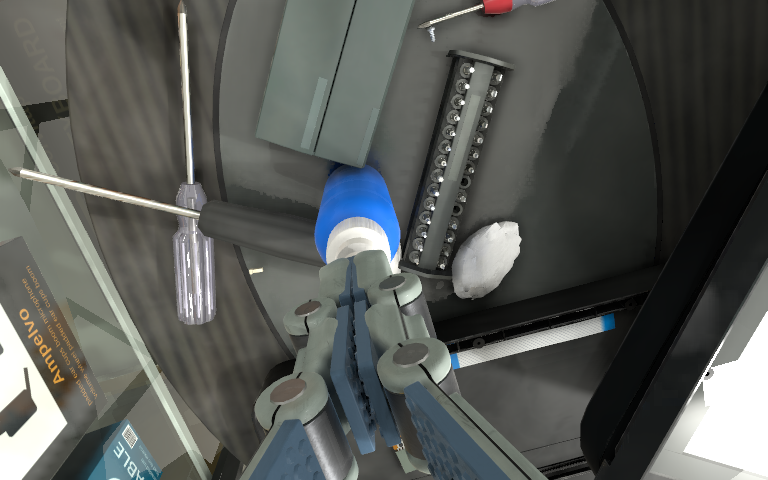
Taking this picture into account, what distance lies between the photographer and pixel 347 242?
209mm

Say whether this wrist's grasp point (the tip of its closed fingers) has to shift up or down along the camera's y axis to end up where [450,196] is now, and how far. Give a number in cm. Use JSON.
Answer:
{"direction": "up", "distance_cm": 5.1}

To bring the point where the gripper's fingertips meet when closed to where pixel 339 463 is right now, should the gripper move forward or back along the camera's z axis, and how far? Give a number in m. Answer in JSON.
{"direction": "back", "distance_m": 0.060}

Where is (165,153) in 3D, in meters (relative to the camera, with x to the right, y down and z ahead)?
(-0.141, -0.056, 0.323)

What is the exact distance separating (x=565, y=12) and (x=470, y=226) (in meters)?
0.147

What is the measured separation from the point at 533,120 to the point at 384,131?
9.9 cm

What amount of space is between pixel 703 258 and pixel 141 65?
339mm

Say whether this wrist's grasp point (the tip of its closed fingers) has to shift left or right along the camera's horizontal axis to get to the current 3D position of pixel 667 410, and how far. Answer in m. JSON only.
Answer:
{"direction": "right", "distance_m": 0.143}

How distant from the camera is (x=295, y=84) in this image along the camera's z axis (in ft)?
0.910

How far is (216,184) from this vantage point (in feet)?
1.086

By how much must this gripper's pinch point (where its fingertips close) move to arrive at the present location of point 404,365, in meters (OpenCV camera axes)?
(0.012, 0.004, -0.065)

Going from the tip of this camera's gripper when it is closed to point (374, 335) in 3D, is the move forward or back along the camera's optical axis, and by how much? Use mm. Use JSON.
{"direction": "back", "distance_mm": 45}

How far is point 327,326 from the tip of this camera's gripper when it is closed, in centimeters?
3.6

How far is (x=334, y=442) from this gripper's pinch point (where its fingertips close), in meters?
0.064

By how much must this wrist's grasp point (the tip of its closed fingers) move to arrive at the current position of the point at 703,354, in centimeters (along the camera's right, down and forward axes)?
(15.3, 3.0, 6.1)

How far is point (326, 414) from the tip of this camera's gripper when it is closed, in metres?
0.064

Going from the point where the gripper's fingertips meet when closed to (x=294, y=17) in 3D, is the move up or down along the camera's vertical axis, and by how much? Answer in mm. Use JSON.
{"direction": "up", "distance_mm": 141}

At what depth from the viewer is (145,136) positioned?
31.9cm

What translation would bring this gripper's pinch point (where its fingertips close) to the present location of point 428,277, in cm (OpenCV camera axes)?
(3.7, 0.3, 16.7)

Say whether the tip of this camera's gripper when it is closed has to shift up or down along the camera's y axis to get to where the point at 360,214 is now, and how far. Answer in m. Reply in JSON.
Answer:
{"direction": "up", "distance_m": 0.034}
